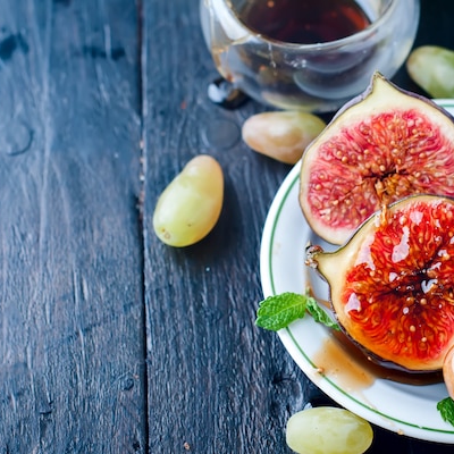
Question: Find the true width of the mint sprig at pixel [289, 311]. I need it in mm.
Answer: 10

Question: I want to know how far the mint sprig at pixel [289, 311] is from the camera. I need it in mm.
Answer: 383

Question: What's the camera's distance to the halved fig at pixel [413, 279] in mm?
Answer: 373

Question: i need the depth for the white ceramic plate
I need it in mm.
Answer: 377

